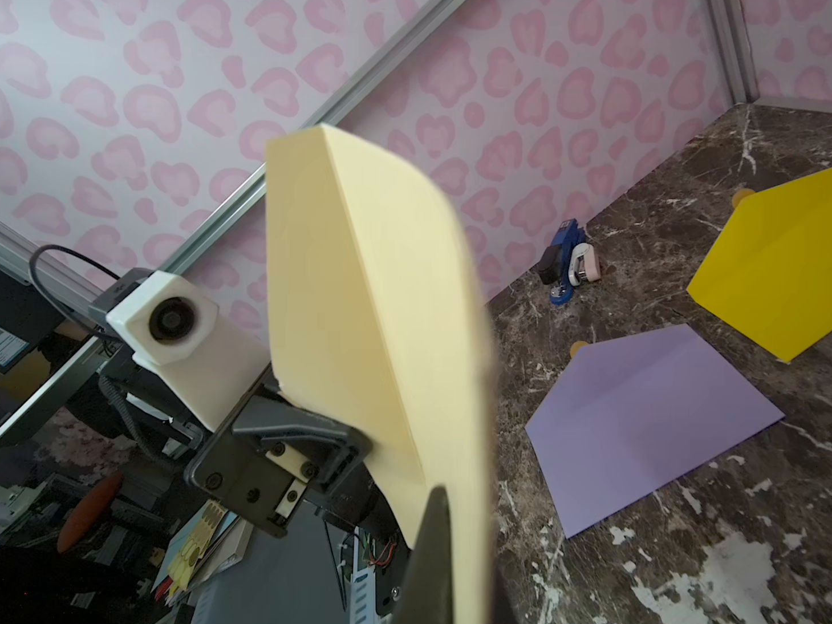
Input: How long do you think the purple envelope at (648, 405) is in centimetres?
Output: 22.0 centimeters
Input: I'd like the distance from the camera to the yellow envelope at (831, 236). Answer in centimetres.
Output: 39.8 centimeters
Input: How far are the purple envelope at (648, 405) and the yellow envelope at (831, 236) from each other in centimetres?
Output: 24.9 centimeters
